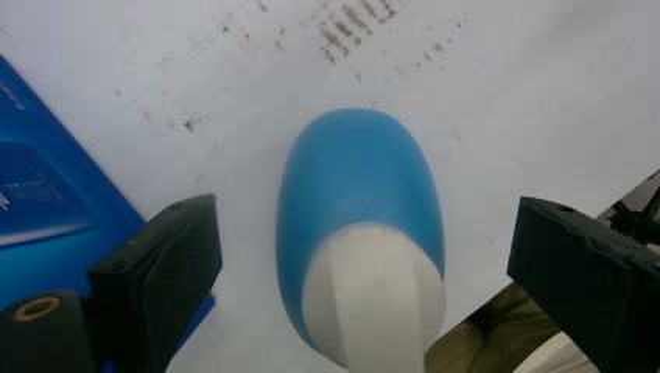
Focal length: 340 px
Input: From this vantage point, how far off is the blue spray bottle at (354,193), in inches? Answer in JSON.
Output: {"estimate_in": 3.4}
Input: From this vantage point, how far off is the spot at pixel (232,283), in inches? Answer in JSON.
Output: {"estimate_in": 10.5}
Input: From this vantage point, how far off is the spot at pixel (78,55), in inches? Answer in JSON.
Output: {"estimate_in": 9.8}
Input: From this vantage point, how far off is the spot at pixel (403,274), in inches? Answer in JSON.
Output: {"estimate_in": 2.8}
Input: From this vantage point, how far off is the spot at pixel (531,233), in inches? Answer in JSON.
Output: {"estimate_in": 3.5}
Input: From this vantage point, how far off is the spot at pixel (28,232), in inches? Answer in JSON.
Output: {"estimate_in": 6.6}
